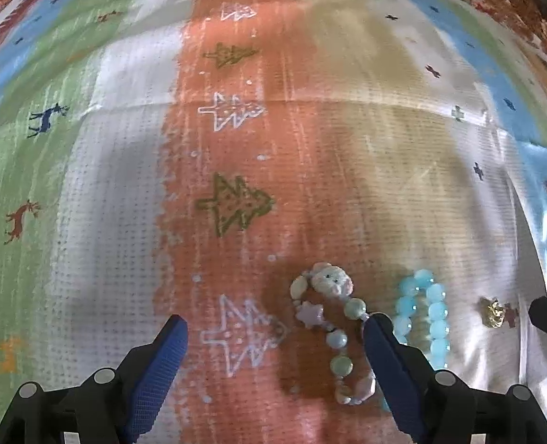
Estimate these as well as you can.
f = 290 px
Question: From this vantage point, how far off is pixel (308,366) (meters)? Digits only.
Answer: 0.13

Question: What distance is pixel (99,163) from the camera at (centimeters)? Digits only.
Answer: 15

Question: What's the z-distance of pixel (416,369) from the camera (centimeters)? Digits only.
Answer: 7

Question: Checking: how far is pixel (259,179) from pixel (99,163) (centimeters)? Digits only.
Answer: 10

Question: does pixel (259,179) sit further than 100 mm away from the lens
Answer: yes

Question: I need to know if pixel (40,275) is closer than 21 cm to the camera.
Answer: yes

